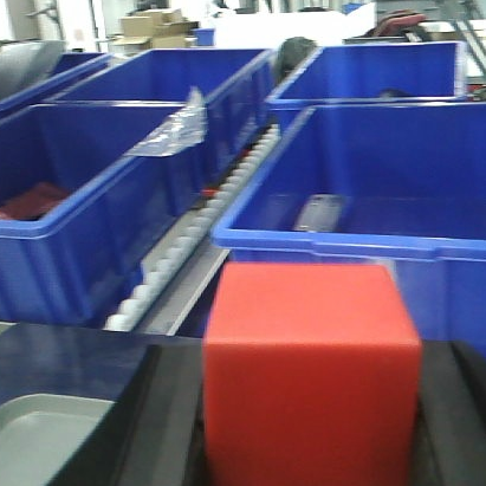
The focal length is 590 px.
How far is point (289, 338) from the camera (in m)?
0.085
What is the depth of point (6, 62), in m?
1.393
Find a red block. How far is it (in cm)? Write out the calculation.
Position in the image: (312, 344)
Opposite edges: (205, 389), (415, 393)
Apparent span = √((415 - 205)² + (393 - 389)²) = 210 px
Real span ≈ 3.2 cm
Depth = focal length × real span / apparent span = 590 × 3.2 / 210 = 9.0 cm
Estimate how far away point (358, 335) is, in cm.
8.7
